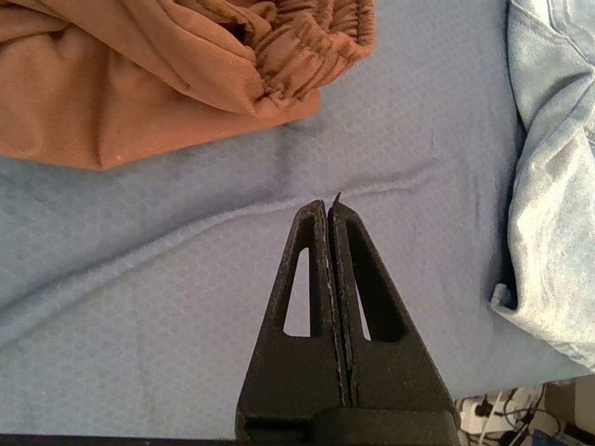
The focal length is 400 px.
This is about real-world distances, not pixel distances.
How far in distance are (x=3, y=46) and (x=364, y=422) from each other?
201mm

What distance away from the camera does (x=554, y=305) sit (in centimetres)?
36.8

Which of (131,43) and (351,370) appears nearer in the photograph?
(351,370)

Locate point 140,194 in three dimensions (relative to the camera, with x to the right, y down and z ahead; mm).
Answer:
(-92, -17, 233)

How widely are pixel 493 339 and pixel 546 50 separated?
0.271 m

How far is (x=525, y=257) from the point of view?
1.166ft

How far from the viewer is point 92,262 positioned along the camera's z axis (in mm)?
222

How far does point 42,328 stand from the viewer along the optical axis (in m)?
0.213

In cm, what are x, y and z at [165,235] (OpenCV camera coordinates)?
(-7.9, 0.8, 23.9)

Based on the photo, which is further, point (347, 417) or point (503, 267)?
point (503, 267)

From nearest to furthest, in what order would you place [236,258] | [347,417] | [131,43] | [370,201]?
1. [347,417]
2. [131,43]
3. [236,258]
4. [370,201]

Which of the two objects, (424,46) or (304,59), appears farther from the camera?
(424,46)

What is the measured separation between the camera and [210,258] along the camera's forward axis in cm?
25.3

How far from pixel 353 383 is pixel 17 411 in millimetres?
228

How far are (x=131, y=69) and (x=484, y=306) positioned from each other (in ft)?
1.137

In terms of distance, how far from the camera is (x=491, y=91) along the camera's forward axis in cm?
37.0

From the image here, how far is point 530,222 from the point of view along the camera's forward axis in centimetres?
36.1

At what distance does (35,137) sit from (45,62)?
0.033m

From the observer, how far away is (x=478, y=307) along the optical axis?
0.370m

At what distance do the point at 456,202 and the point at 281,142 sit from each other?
0.172 metres

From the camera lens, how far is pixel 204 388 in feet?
0.858

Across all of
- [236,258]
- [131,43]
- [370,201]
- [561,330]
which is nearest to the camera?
[131,43]

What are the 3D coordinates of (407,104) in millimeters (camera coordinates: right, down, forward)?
(88, -95, 325)
